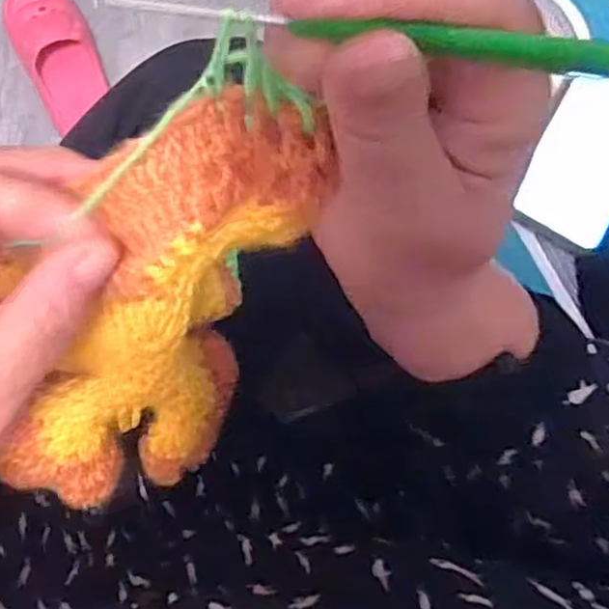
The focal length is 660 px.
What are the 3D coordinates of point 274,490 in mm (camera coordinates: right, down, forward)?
(-21, 94, 365)

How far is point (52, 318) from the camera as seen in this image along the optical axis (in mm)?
161

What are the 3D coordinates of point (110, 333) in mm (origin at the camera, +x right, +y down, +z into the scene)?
(-73, 11, 239)

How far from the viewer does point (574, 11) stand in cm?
56.8

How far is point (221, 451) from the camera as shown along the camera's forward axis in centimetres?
36.6

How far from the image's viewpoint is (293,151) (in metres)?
0.164

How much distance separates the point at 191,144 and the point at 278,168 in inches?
0.91

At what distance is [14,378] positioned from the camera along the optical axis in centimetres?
15.5

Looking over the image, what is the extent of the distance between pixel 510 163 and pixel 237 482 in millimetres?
243

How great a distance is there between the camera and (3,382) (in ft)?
0.503

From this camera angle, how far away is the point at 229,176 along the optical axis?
6.72 inches

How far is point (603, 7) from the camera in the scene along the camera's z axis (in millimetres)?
569

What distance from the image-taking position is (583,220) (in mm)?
580

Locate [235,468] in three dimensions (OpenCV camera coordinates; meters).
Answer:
(-0.041, 0.085, 0.365)
